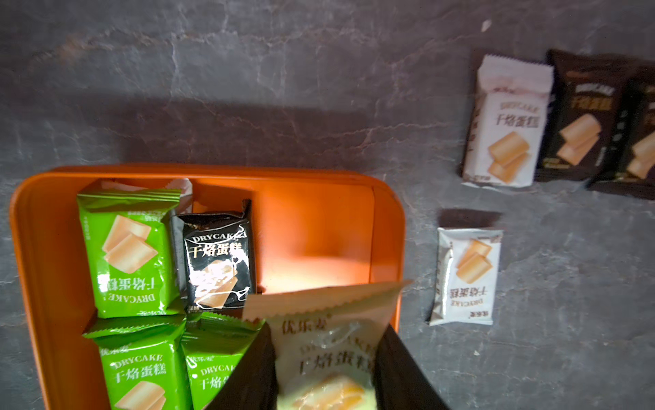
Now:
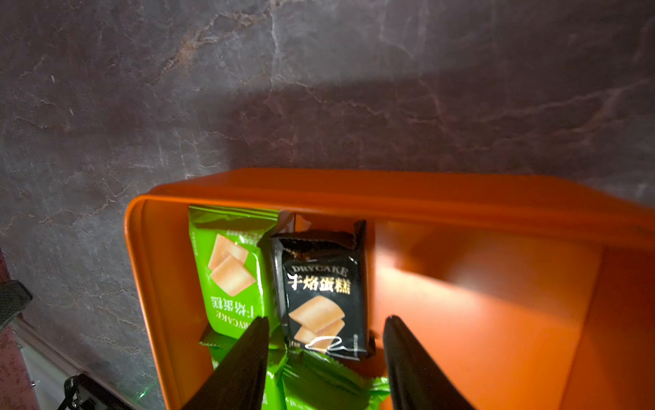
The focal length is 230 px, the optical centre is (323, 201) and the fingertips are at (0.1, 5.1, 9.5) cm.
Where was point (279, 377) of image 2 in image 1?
[179, 343]
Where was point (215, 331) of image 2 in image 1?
[104, 317]
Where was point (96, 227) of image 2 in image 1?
out of view
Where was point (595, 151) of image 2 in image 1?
[366, 158]
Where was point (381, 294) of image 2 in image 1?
[265, 256]
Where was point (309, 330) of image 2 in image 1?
[208, 289]
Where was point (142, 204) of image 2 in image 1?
[31, 189]
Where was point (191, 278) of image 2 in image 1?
[77, 269]
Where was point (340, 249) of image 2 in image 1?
[232, 219]
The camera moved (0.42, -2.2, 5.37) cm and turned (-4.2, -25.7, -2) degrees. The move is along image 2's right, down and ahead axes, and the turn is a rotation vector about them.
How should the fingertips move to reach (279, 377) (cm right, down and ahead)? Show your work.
Match in image 1: (179, 343)
Lens distortion: small
With the camera's turn undone = (179, 343) rotated by (4.2, 25.7, 2) degrees = (297, 299)
Disparity in y = 299 - 377 = -78 px
Pixels from centre = 299 - 201 = 98 px
Depth = (focal length * move down - pixels from centre * move ahead) / disparity = (230 * (-2.2) - 98 * 5.37) / (-78) = (-506 - 526.26) / (-78) = -1032.26 / (-78) = 13.2 cm
Right of the camera ≈ -2.5 cm
Down from the camera ≈ 9.4 cm
From the fingertips = (right, down, depth) - fingertips = (-2.5, 9.4, 13.2) - (0.1, 5.1, 9.5) = (-2.6, 4.3, 3.7) cm
Between the fingers? no
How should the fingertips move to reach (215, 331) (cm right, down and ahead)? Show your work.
Match in image 1: (104, 317)
Lens distortion: small
With the camera's turn undone = (104, 317) rotated by (4.2, 25.7, 2) degrees = (249, 268)
Disparity in y = 268 - 331 = -63 px
Pixels from centre = 268 - 201 = 67 px
Depth = (focal length * move down - pixels from centre * move ahead) / disparity = (230 * (-2.2) - 67 * 5.37) / (-63) = (-506 - 359.79) / (-63) = -865.79 / (-63) = 13.7 cm
Right of the camera ≈ -6.4 cm
Down from the camera ≈ 7.2 cm
From the fingertips = (right, down, depth) - fingertips = (-6.4, 7.2, 13.7) - (0.1, 5.1, 9.5) = (-6.5, 2.1, 4.2) cm
Between the fingers? no
